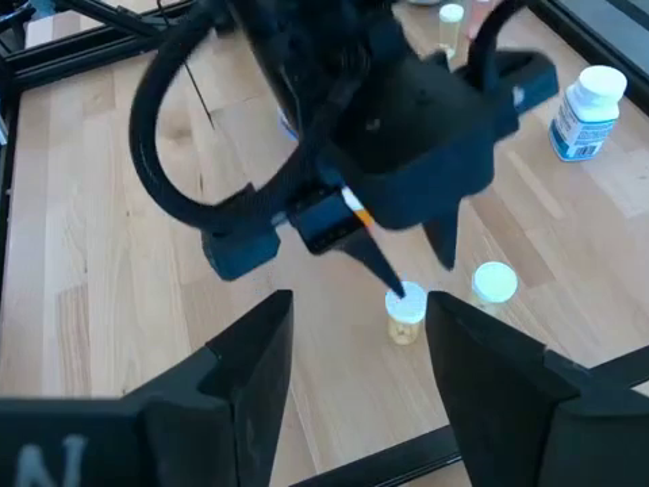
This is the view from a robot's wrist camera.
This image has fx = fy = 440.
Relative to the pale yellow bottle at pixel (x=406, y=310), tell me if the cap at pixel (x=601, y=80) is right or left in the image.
right
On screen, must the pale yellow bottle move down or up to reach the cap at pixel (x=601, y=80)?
up
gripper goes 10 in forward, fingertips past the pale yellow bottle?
Yes
